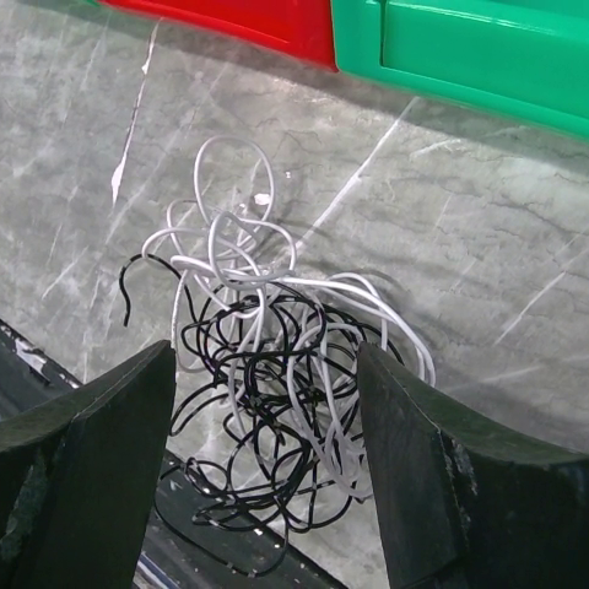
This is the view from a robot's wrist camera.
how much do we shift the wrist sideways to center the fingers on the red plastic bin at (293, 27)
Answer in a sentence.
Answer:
The off-center distance of the red plastic bin at (293, 27) from the gripper centerline is 0.8 centimeters to the right.
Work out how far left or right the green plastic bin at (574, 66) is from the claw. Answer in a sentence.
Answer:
The arm's lateral step to align the jaws with the green plastic bin at (574, 66) is 7.2 centimeters to the right.
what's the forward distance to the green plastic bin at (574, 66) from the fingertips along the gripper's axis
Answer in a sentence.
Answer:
In the pointing direction, the distance still to close between the jaws and the green plastic bin at (574, 66) is 3.0 centimeters.
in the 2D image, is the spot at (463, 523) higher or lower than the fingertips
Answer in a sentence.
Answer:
The spot at (463, 523) is lower in the 2D image.
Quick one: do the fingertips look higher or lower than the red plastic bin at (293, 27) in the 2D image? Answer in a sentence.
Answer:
In the 2D image, the fingertips appear lower than the red plastic bin at (293, 27).
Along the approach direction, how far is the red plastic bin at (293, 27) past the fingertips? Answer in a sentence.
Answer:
The approach depth from the fingertips to the red plastic bin at (293, 27) is about 7.4 centimeters.
